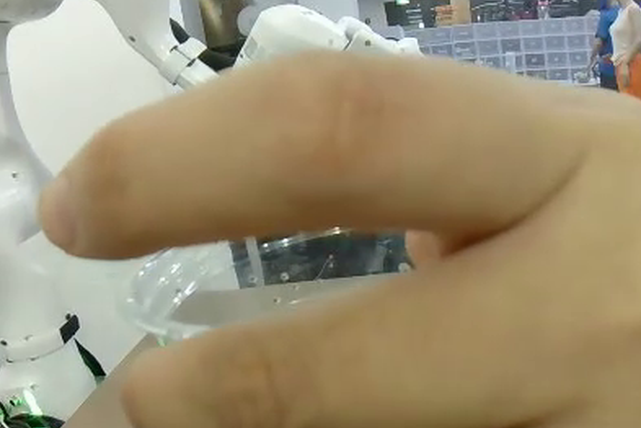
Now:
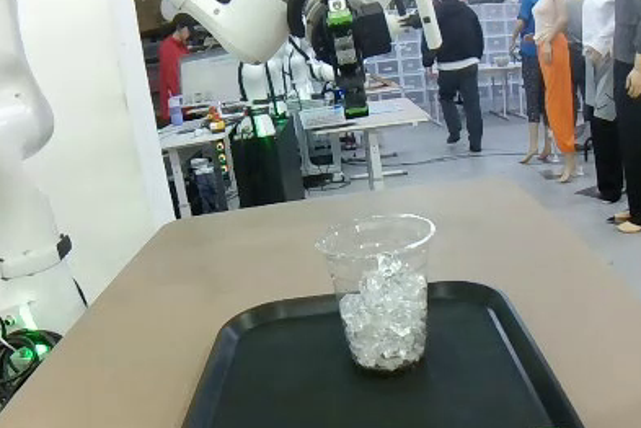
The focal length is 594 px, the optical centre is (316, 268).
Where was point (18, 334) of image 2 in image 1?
[19, 418]
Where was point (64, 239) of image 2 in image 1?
[71, 319]
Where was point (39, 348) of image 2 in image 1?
out of view
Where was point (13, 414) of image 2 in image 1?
out of view
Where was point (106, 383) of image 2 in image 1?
out of view
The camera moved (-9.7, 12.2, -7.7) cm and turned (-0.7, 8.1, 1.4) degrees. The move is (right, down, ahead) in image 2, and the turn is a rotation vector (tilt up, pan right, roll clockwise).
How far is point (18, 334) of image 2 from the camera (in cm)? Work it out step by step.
Same point in image 1: (19, 418)
Lens distortion: too large to triangulate
Depth by eye ≈ 77.3 cm
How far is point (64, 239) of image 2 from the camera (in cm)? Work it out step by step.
Same point in image 1: (71, 319)
Lens distortion: too large to triangulate
Depth by eye ≈ 86.9 cm
